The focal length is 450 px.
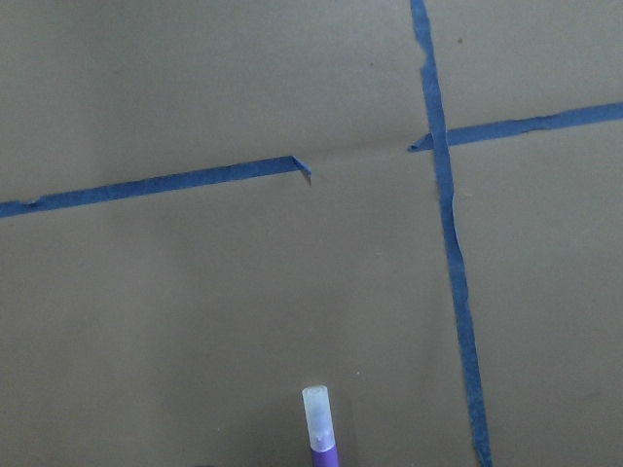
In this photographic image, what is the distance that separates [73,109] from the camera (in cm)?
28.9

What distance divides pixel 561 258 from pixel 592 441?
0.116 meters

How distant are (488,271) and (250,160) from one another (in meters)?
0.163

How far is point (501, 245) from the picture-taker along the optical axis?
27.7cm

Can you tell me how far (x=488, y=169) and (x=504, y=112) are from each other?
3.6cm

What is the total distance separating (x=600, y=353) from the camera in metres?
0.275

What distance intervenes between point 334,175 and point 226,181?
0.068 meters

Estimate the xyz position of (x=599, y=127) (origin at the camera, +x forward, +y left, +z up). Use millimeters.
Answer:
(271, -173, 63)

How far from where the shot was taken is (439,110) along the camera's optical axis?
0.907 feet

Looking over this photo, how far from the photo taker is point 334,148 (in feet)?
0.921

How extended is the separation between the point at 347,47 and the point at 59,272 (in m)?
0.234

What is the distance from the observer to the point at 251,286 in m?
0.286

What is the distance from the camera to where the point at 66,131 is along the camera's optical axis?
0.290 meters

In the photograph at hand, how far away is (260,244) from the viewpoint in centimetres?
28.5

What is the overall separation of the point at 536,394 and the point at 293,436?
154 mm

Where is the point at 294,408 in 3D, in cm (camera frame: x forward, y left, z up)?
(28.7, 1.2, -11.2)

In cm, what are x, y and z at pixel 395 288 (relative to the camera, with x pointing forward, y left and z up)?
(28.1, -5.2, -3.5)

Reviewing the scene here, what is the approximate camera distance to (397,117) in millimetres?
278
